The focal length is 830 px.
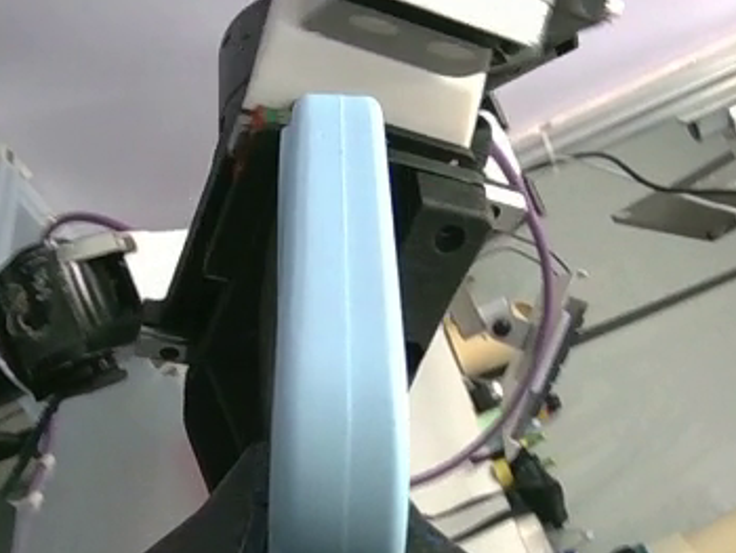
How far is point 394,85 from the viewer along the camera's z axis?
200mm

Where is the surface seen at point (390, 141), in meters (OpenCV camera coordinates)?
(0.005, -0.033, 0.206)

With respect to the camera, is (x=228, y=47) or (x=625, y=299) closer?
(x=228, y=47)

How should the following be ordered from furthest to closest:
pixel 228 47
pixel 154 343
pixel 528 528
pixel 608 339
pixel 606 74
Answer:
pixel 608 339 > pixel 528 528 > pixel 606 74 > pixel 228 47 > pixel 154 343

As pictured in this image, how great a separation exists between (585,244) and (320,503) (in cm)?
338.6

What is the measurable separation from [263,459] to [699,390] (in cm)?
301.1

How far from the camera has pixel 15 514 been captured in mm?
518

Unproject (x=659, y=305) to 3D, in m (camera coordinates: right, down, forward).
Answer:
(1.077, 0.114, 3.104)

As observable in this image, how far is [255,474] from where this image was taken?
0.119 m

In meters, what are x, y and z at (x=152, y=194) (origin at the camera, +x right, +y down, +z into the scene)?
(-0.210, -0.079, 0.804)

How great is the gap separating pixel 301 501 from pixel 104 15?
2.158 feet

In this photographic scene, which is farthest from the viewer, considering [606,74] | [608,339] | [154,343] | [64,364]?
[608,339]

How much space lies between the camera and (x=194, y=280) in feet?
0.754

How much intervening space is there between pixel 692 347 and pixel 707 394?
0.623 ft

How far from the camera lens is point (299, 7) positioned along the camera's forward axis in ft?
0.611

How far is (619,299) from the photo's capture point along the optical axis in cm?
316.7

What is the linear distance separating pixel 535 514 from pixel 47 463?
7.143 ft

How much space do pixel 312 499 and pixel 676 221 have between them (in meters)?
0.740

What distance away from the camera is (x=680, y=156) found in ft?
2.833

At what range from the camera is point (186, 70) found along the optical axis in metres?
0.712

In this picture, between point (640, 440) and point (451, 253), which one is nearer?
point (451, 253)

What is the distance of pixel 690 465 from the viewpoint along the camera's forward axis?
2731 millimetres

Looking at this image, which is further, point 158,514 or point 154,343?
point 158,514
